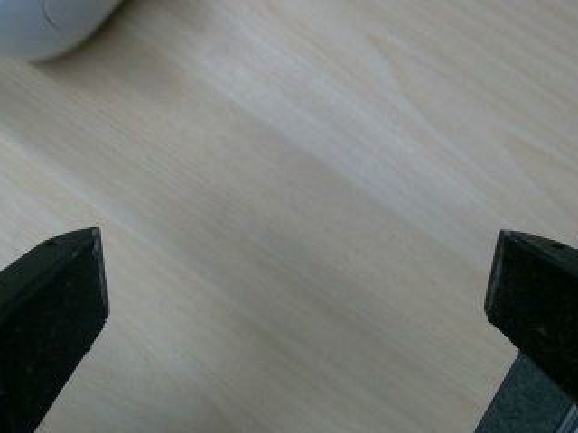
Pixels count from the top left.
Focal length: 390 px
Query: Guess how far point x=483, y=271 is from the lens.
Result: 20 cm
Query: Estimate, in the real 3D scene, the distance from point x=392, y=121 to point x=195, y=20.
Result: 11 cm
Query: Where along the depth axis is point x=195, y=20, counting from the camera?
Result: 20 cm
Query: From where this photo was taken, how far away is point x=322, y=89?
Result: 20 cm
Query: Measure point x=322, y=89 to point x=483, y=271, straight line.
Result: 12 cm
